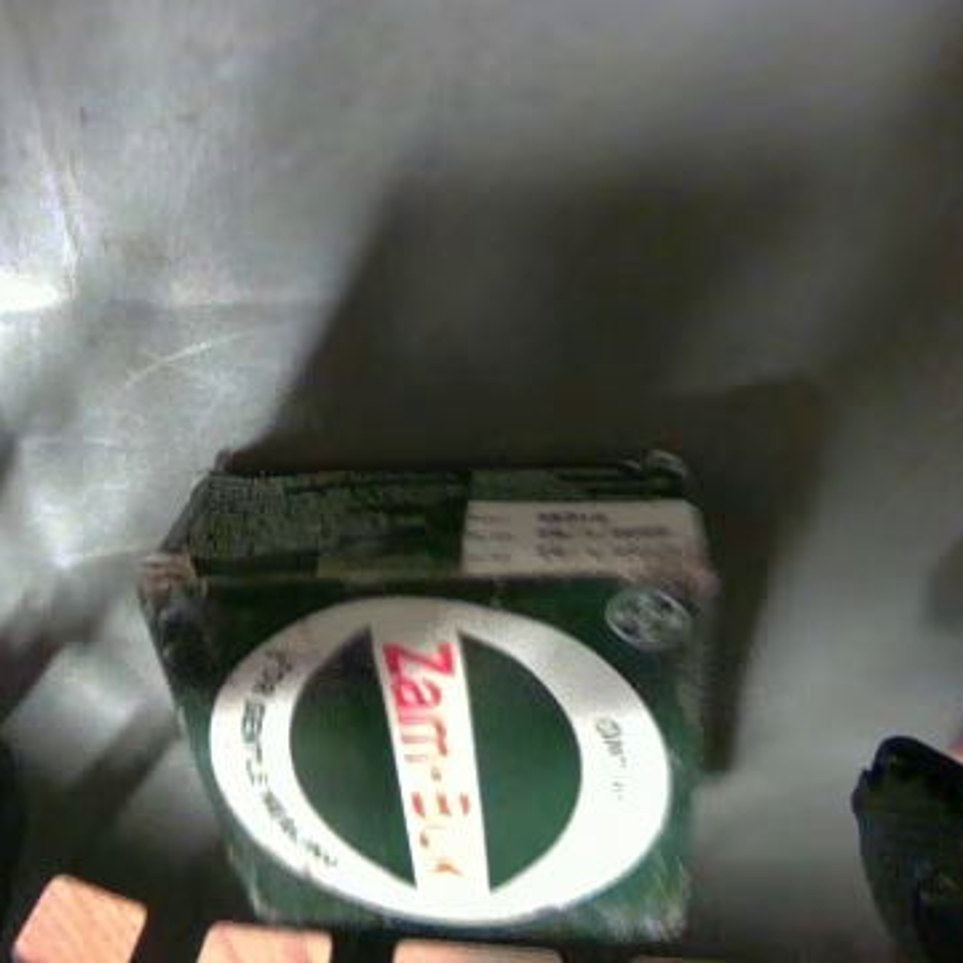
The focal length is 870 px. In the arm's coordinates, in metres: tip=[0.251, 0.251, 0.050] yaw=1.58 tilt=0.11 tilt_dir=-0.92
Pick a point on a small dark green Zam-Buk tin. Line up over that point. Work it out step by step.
Small dark green Zam-Buk tin: pixel (429, 627)
Spot straight below the gripper: (430, 736)
Offset right in the image ≈ -0.001 m
Offset up in the image ≈ 0.016 m
Image right, in the arm's axes = (cos(yaw), sin(yaw)) = (cos(1.58), sin(1.58)) = (-0.009, 1.000)
Image up, in the arm's axes = (-sin(yaw), cos(yaw)) = (-1.000, -0.009)
Move = offset right · image right + offset up · image up = -0.001 · (-0.009, 1.000) + 0.016 · (-1.000, -0.009) = (-0.016, -0.001) m
Goal = tip + move = (0.251, 0.251) + (-0.016, -0.001) = (0.235, 0.250) m
Length of the move = √((-0.016)² + (-0.001)²) = 0.016 m
Lined up before moving (within 0.02 m)? 0.016 < 0.02, so yes
